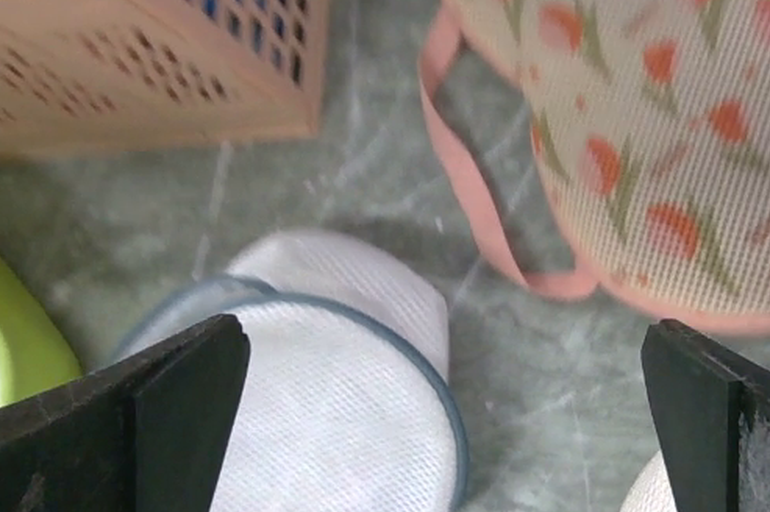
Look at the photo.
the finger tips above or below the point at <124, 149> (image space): Below.
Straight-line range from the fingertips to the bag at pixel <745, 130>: 22.6 cm.
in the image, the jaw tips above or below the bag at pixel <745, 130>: Below.
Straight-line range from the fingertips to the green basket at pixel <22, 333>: 37.9 cm.
